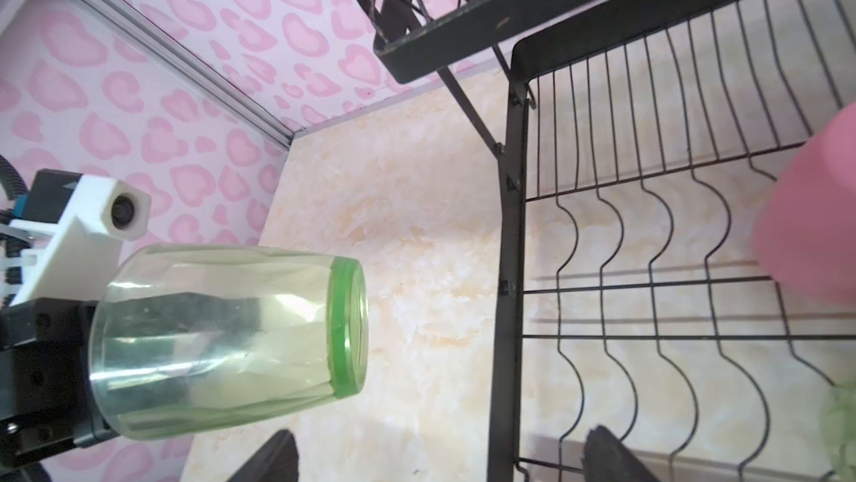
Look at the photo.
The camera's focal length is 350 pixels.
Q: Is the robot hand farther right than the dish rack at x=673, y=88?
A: no
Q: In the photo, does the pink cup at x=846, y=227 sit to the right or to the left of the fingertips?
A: right
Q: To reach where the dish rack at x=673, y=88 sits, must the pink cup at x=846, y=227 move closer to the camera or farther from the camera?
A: farther
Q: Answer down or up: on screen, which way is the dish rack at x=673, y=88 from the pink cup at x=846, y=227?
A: up
